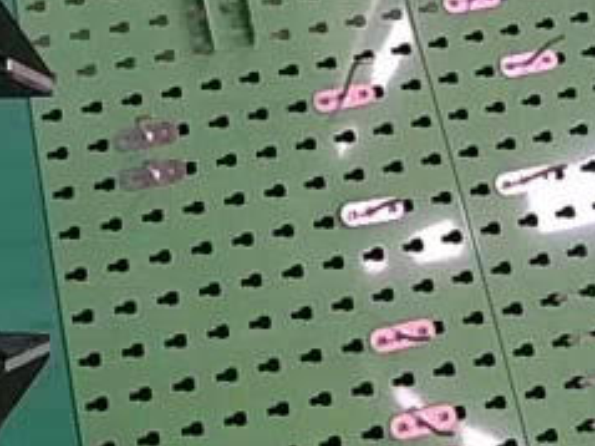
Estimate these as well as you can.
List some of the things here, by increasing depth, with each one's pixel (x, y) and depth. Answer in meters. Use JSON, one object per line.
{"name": "pink hook plate", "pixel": [439, 417], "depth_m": 0.653}
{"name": "pink hook plate", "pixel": [416, 332], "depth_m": 0.667}
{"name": "grey hook plate", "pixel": [158, 173], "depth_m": 0.685}
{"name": "pink hook plate", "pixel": [357, 95], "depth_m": 0.717}

